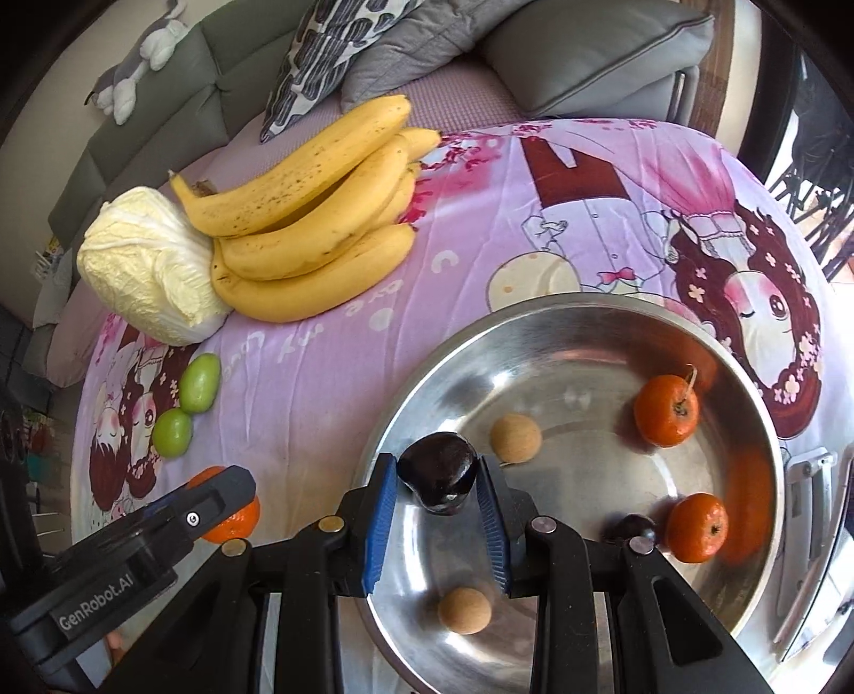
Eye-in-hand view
(1) Quick one: depth of the dark fruit at (440, 466)?
Solution: 11.5 centimeters.
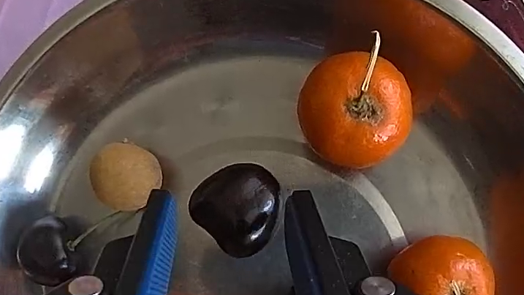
(2) Quick one: depth of the dark fruit at (235, 203)?
Solution: 11.6 centimeters.
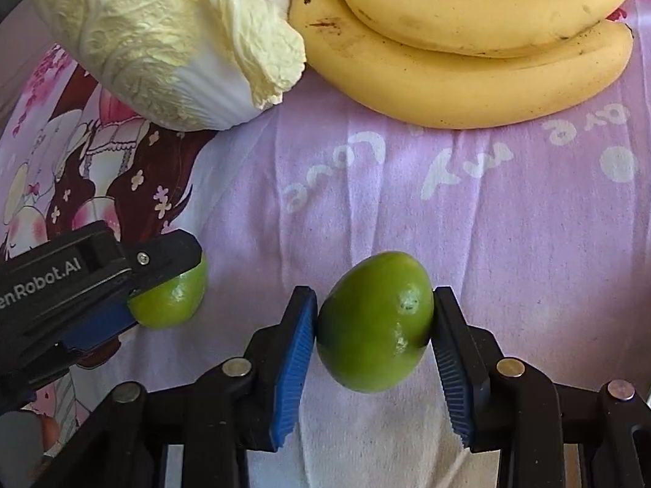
(3) Quick one: depth of the green fruit at (377, 317)?
Solution: 10.3 centimeters.
